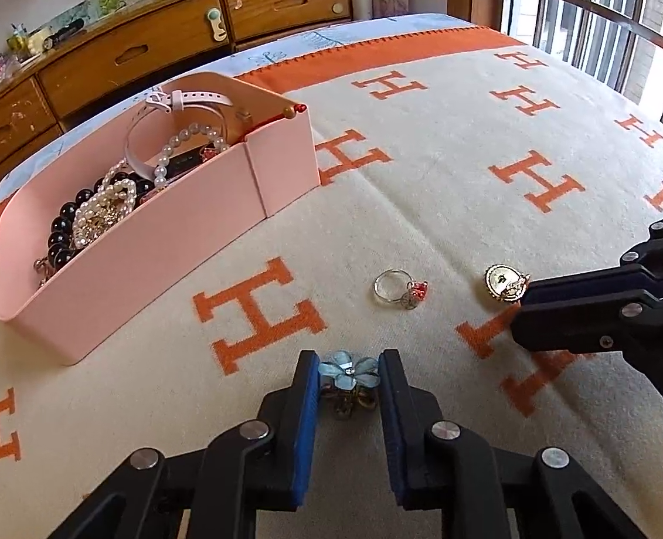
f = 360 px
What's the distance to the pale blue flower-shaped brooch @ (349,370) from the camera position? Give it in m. 0.120
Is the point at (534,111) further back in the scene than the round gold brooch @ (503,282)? Yep.
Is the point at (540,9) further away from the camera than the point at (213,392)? Yep.
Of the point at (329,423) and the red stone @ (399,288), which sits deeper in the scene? red stone @ (399,288)
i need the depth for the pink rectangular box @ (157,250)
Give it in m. 0.146
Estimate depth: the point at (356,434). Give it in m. 0.115
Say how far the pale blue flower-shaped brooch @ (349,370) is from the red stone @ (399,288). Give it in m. 0.045
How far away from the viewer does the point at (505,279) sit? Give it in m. 0.141
